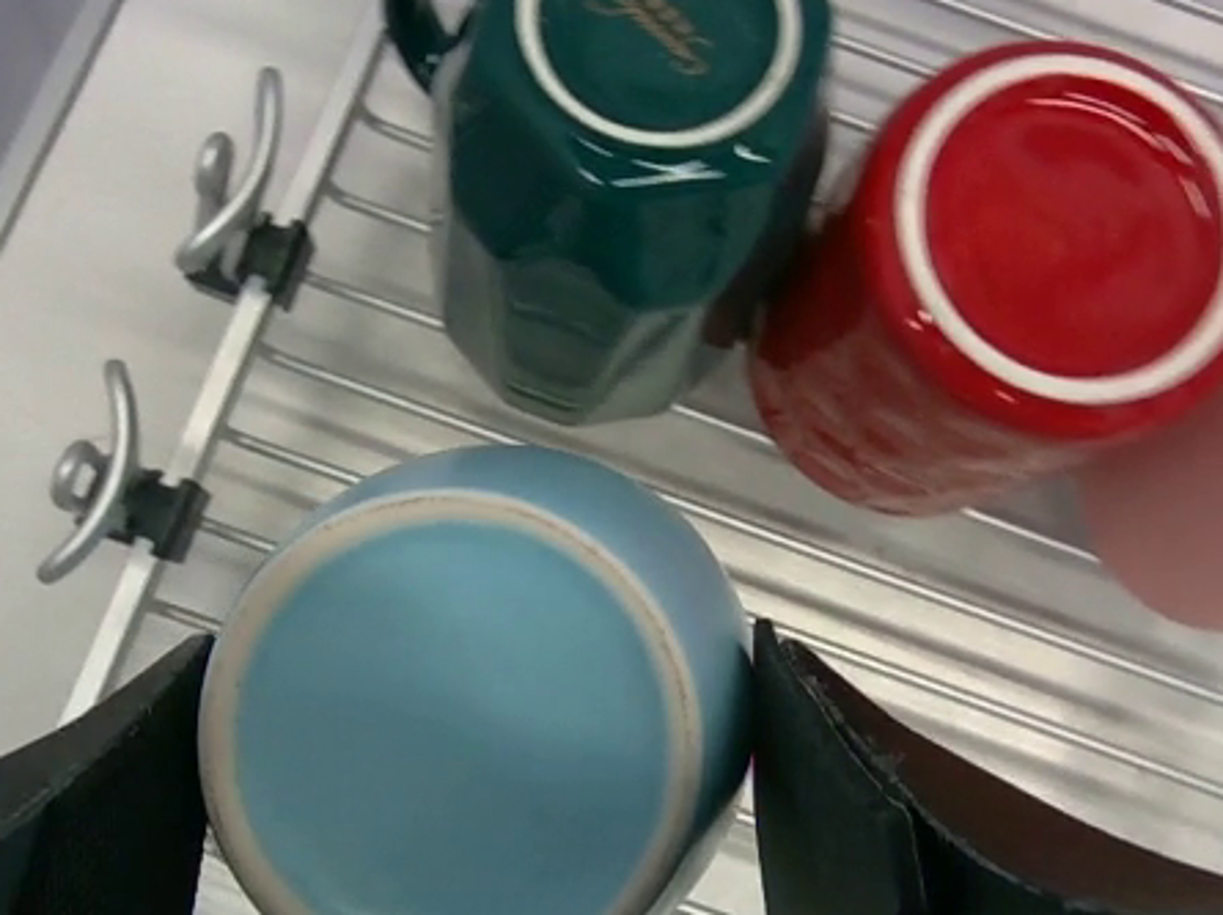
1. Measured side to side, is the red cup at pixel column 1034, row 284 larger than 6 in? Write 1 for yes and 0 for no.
0
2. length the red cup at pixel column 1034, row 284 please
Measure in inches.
4.3
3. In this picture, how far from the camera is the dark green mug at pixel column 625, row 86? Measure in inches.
6.8
